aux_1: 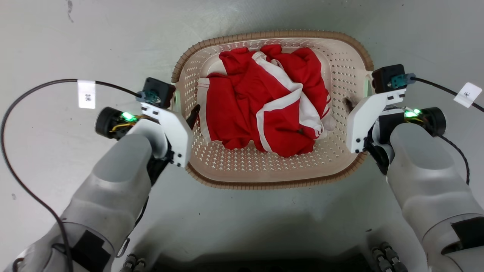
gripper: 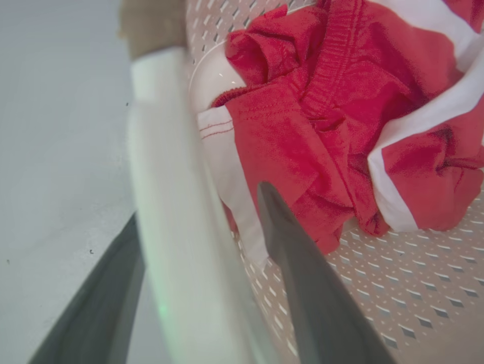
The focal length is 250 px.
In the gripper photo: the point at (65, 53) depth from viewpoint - 160mm
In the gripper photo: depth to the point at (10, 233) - 179mm
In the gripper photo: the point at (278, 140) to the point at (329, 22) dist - 83mm
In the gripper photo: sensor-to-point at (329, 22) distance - 163mm
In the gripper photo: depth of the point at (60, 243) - 190mm
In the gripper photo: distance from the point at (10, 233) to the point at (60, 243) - 40mm
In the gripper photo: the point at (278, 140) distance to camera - 174mm
